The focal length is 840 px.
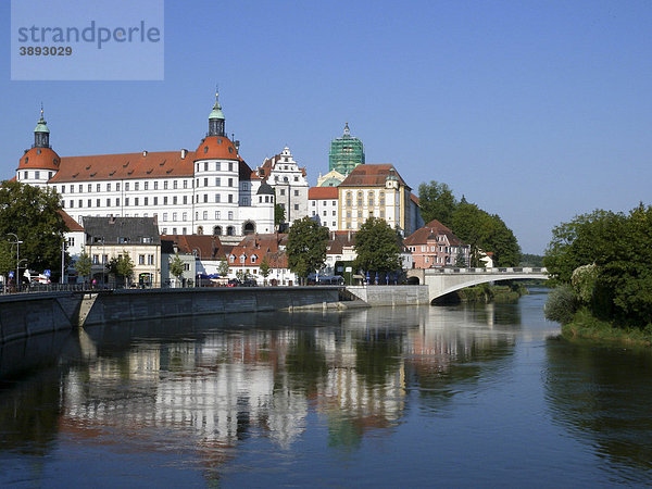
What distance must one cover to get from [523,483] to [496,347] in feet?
113

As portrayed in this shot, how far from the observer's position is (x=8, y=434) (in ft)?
99.7

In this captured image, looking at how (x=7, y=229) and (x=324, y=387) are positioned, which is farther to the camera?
(x=7, y=229)

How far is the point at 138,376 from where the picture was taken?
146 ft

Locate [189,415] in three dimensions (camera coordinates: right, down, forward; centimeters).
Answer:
(-552, 693, 3400)

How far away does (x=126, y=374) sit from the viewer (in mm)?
45250

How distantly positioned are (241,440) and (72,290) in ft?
143

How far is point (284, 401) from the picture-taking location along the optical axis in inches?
1474

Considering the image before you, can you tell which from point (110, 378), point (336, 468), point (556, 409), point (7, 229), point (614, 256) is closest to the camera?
point (336, 468)

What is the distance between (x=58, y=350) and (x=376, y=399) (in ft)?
82.4

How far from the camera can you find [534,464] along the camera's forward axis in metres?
27.3

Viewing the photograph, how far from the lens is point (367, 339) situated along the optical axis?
65562mm

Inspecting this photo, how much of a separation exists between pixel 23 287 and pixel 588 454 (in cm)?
5016

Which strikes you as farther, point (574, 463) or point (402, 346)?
point (402, 346)

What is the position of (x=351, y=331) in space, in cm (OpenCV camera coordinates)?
(221, 757, 7262)

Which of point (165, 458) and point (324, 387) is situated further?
point (324, 387)

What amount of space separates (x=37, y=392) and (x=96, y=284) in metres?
41.6

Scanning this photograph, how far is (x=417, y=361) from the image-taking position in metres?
51.9

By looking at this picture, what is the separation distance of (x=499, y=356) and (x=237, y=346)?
60.8ft

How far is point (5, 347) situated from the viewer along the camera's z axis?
5312cm

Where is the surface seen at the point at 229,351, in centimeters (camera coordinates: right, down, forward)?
(-646, 719, 5641)

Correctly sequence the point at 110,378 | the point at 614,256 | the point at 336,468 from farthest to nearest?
the point at 614,256 → the point at 110,378 → the point at 336,468

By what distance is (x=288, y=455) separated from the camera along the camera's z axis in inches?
1102
